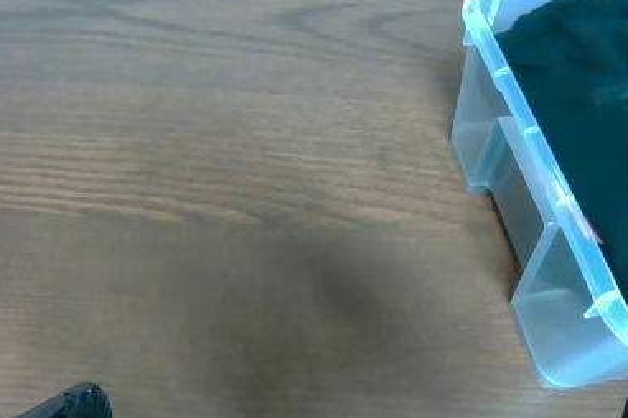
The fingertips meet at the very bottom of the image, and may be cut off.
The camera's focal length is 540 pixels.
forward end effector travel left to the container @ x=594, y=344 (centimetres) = 16
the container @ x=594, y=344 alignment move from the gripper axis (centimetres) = right: 13, down: 12
